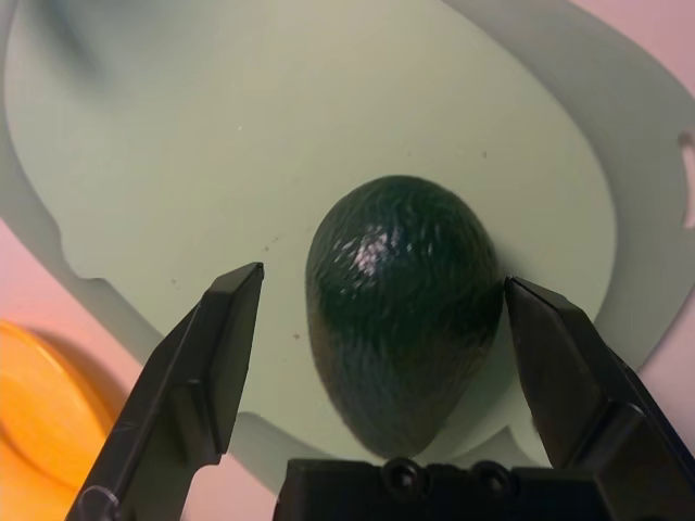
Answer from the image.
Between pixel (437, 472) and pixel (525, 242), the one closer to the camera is pixel (437, 472).
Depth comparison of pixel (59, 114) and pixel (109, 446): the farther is pixel (59, 114).
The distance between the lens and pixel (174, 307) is 204 mm.
